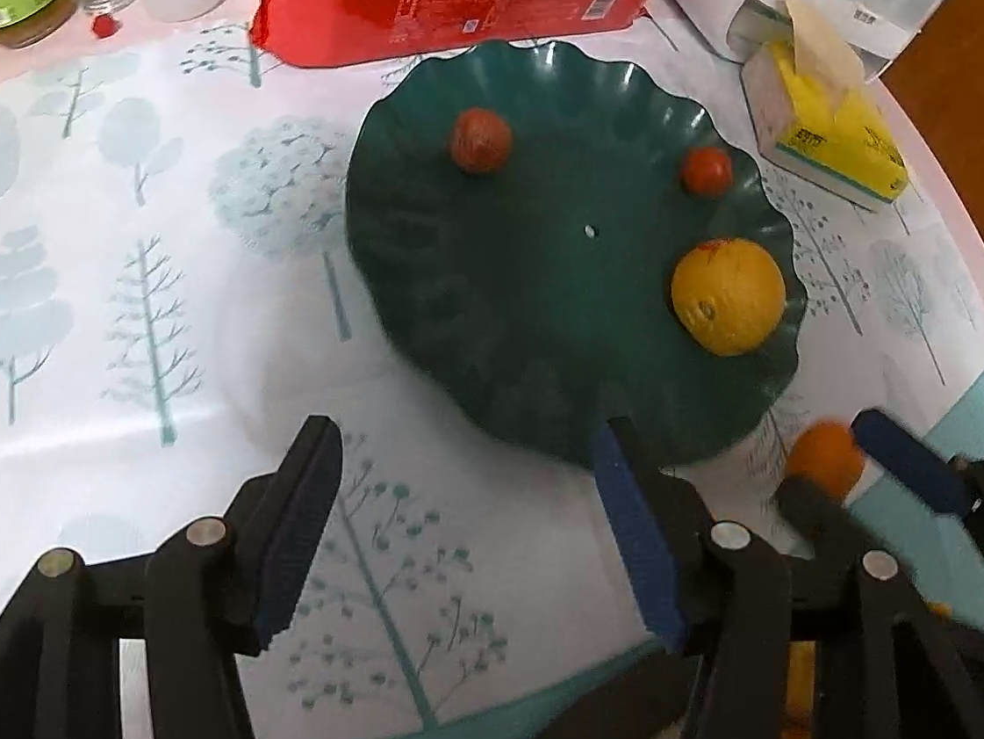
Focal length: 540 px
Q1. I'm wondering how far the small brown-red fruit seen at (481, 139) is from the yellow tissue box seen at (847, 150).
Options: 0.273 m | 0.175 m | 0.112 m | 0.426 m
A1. 0.273 m

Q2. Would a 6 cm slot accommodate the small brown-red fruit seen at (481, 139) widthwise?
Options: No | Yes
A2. Yes

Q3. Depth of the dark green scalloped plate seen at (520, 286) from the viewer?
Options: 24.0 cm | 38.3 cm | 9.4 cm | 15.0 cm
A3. 24.0 cm

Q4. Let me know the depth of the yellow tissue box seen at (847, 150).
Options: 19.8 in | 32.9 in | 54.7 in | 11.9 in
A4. 11.9 in

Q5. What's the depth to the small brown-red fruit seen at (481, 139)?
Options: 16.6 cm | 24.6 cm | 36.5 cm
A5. 24.6 cm

